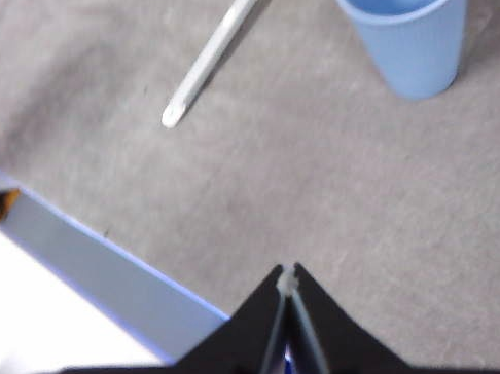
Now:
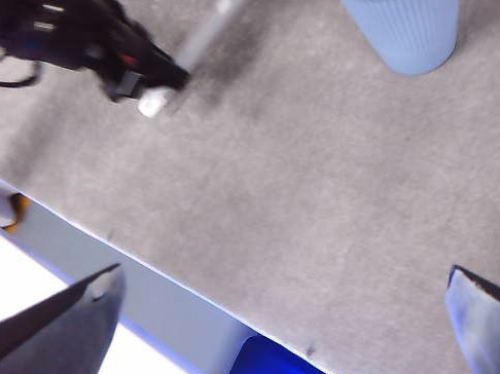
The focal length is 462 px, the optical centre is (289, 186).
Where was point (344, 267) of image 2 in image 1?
[338, 277]
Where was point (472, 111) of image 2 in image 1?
[470, 136]
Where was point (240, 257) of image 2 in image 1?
[236, 262]
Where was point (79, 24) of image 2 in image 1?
moved
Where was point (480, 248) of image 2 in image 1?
[472, 265]
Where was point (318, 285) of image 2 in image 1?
hidden
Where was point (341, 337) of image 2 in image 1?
hidden
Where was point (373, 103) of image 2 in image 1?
[376, 122]
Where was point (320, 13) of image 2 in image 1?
[329, 36]
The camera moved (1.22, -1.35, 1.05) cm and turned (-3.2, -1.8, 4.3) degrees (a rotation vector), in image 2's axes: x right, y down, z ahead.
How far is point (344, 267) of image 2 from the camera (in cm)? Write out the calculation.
Match in image 1: (338, 277)
Lens distortion: small
Corrected for the turn = (338, 277) rotated by (3.2, 1.8, -4.3) degrees = (358, 246)
Disparity in y = 246 - 267 = -21 px
Pixels from centre = 246 - 186 = 60 px
Depth = (focal length · move down - pixels from centre · move ahead) / disparity = (462 · (-1.35) - 60 · 1.05) / (-21) = (-623.7 - 63) / (-21) = -686.7 / (-21) = 32.7 cm
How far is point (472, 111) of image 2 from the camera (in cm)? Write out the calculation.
Match in image 1: (470, 136)
Lens distortion: small
Corrected for the turn = (470, 136) rotated by (3.2, 1.8, -4.3) degrees = (483, 95)
Disparity in y = 95 - 111 = -16 px
Pixels from centre = 95 - 186 = -91 px
Depth = (focal length · move down - pixels from centre · move ahead) / disparity = (462 · (-1.35) - (-91) · 1.05) / (-16) = (-623.7 - (-95.55)) / (-16) = -528.15 / (-16) = 33.0 cm
